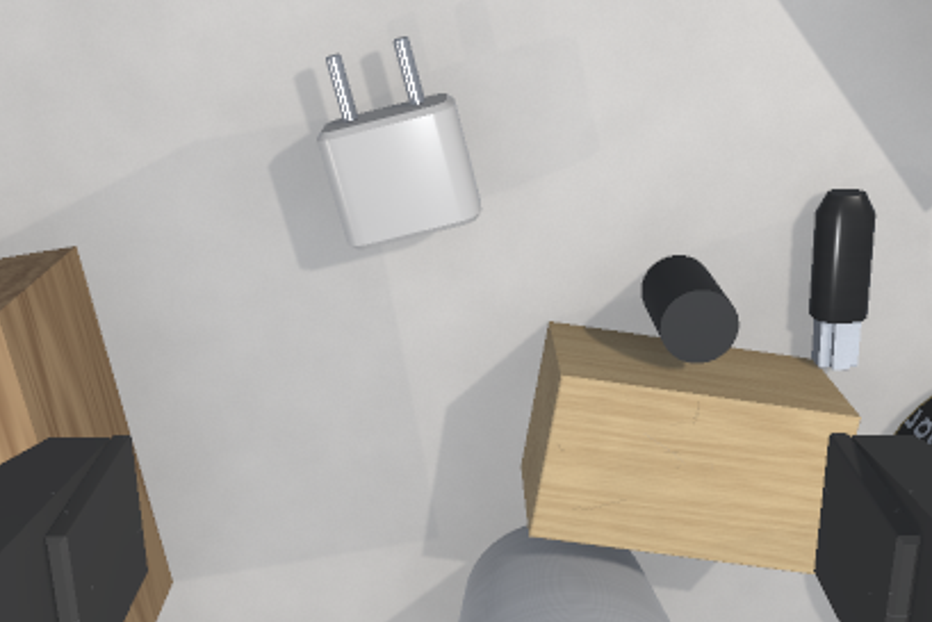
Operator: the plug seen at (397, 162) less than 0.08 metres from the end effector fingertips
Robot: No.
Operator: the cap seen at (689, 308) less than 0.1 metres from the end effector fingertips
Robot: No.
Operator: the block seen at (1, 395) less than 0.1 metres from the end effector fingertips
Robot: No.
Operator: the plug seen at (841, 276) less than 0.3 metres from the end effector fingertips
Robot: Yes.
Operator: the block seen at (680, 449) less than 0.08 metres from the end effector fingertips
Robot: No.
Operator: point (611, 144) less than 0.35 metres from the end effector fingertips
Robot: Yes.
